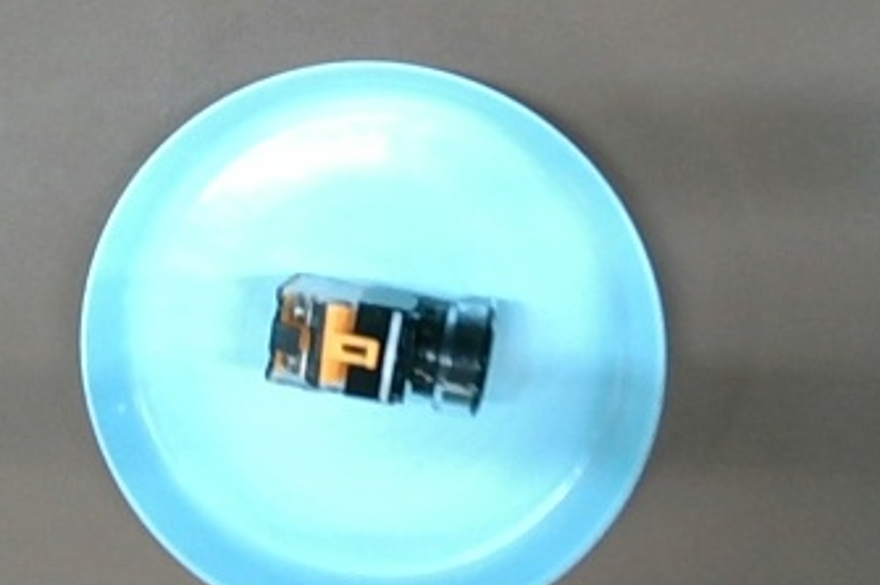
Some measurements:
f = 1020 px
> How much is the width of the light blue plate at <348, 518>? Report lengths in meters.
Roughly 0.185m.
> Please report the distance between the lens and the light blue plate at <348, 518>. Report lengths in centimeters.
Approximately 34.1cm.
